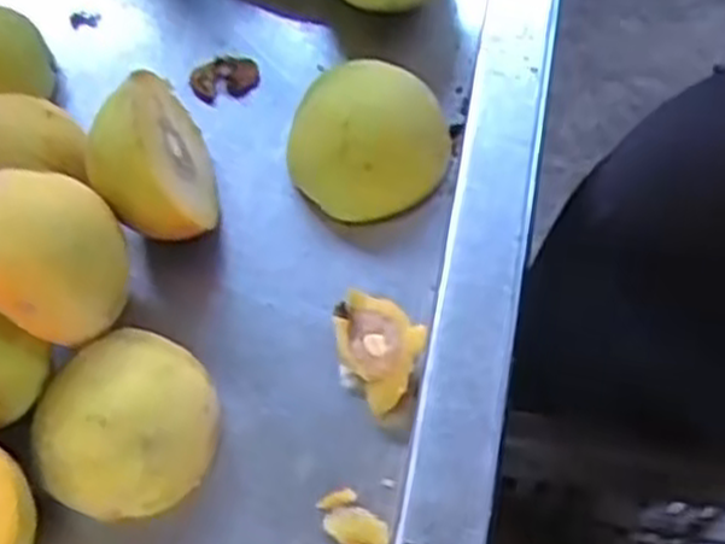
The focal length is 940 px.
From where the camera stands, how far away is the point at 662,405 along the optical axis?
1.427 feet

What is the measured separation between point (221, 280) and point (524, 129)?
12.9 cm

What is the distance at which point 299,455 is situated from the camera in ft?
1.097

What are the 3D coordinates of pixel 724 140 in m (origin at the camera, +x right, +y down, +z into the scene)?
(0.129, -0.047, 0.334)

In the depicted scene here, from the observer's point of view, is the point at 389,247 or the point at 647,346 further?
the point at 647,346

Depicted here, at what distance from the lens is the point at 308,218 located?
0.375 m

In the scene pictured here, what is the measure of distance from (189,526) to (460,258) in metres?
0.130

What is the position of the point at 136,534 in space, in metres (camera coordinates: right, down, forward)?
(-0.077, 0.090, 0.325)

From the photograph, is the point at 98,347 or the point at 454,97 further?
the point at 454,97

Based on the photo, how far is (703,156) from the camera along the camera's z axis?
34.3 centimetres

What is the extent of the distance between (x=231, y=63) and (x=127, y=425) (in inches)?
6.61

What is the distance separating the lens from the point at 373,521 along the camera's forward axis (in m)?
0.321

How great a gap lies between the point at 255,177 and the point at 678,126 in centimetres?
16.6

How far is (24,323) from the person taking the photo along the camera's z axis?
303mm

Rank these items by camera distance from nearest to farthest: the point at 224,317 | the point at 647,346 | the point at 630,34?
the point at 224,317 < the point at 647,346 < the point at 630,34

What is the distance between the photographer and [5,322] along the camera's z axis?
0.303 m

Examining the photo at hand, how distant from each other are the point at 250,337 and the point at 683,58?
756mm

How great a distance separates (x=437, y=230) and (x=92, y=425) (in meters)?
0.147

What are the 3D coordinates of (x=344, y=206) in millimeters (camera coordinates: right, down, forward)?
(-7, -25, 369)

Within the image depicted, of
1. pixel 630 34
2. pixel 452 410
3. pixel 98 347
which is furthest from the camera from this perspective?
pixel 630 34

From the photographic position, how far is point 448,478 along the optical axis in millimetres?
275

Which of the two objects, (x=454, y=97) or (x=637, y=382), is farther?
(x=637, y=382)

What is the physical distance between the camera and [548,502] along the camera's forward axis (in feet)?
1.803
